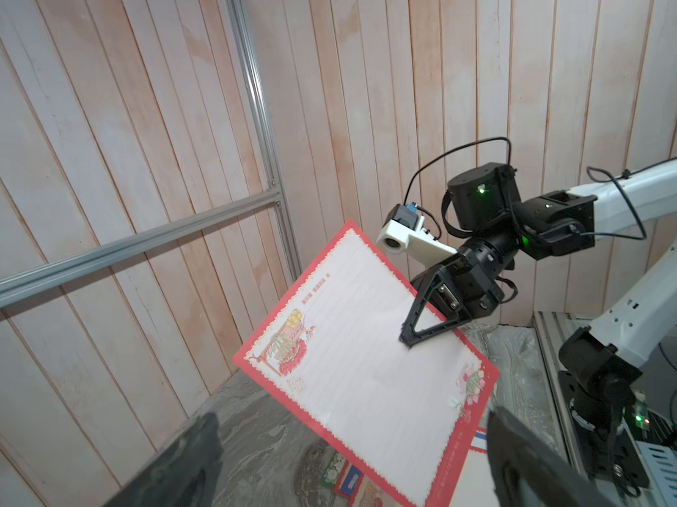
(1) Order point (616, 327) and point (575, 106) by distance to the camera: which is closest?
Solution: point (616, 327)
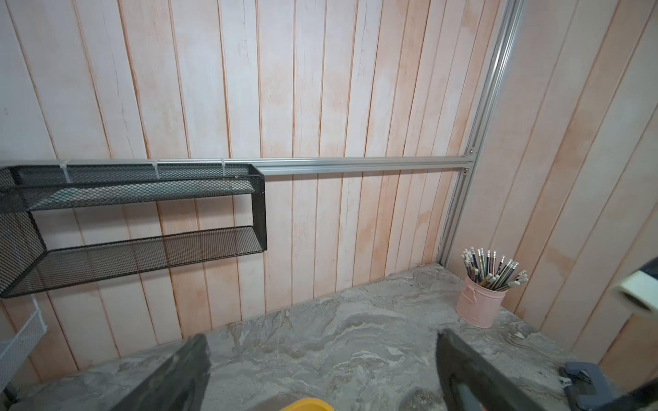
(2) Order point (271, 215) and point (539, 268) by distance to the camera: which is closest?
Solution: point (271, 215)
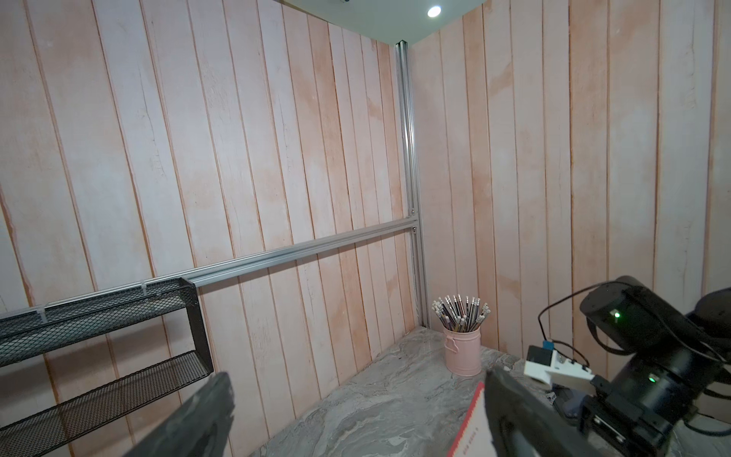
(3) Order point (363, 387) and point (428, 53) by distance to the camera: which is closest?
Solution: point (363, 387)
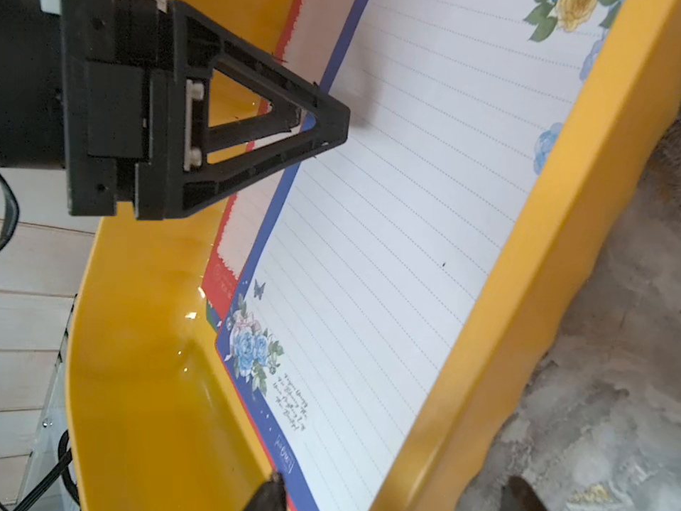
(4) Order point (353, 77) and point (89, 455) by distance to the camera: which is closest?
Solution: point (353, 77)
